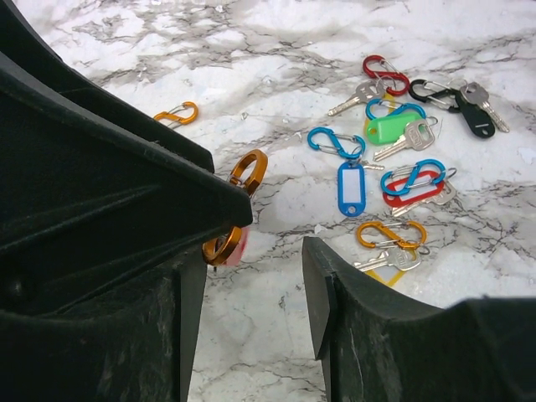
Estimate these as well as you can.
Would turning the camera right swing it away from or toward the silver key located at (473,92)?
toward
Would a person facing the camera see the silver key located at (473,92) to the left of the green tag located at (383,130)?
yes
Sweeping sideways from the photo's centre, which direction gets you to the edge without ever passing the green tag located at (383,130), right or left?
left
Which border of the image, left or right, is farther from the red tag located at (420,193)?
left
